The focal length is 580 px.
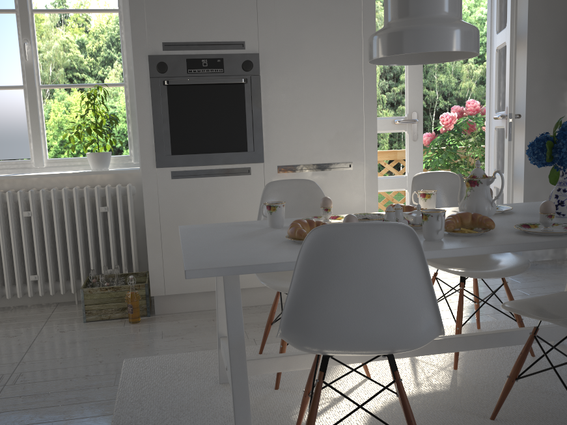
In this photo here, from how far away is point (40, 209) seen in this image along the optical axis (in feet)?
11.8

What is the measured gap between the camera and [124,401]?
222cm

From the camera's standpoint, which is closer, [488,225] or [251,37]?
[488,225]

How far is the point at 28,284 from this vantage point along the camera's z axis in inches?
137

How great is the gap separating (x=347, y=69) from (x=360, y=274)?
2169 millimetres

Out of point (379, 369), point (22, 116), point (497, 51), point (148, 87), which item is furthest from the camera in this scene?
point (497, 51)

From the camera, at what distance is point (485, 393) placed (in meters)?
2.20

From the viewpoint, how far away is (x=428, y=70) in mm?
13068

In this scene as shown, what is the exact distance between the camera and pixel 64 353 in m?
2.79

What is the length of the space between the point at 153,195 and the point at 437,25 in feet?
6.26

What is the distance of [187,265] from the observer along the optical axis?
1.59m

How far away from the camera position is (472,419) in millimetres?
2005

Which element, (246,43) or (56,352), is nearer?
(56,352)

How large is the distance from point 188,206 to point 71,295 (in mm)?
1095

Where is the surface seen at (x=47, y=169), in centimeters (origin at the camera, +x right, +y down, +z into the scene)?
(-153, -28, 372)

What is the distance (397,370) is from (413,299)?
10.4 inches

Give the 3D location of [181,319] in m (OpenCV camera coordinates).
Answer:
(-0.58, 0.60, 3.25)

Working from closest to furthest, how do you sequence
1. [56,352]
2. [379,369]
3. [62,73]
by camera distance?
[379,369] < [56,352] < [62,73]

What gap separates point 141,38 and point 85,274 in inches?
58.7

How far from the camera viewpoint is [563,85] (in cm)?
420

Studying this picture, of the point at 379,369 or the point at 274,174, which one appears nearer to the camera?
the point at 379,369

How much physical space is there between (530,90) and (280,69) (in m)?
1.98

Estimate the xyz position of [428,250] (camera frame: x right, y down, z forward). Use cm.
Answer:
(42, 11, 168)
